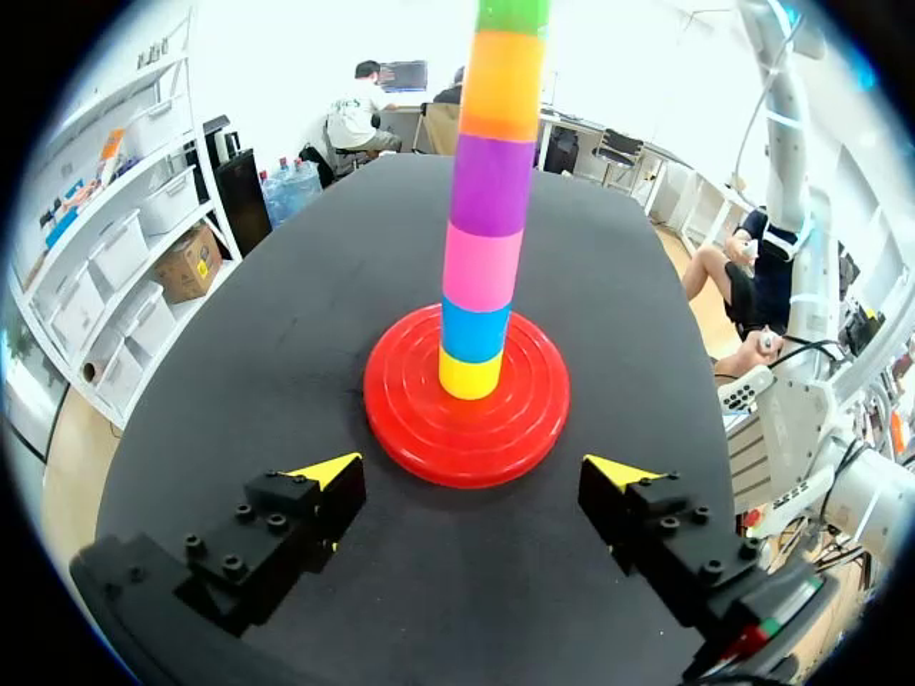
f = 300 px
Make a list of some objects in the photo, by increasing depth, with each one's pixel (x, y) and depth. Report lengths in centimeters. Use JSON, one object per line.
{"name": "multicolored stacked tower", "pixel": [496, 147], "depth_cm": 10.1}
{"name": "red round base", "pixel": [441, 438], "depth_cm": 20.4}
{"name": "plastic water bottle", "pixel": [270, 186], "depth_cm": 141.6}
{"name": "black office chair", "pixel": [615, 149], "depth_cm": 173.5}
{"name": "white desk", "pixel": [409, 102], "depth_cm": 183.4}
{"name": "black office chair", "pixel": [349, 162], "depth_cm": 201.7}

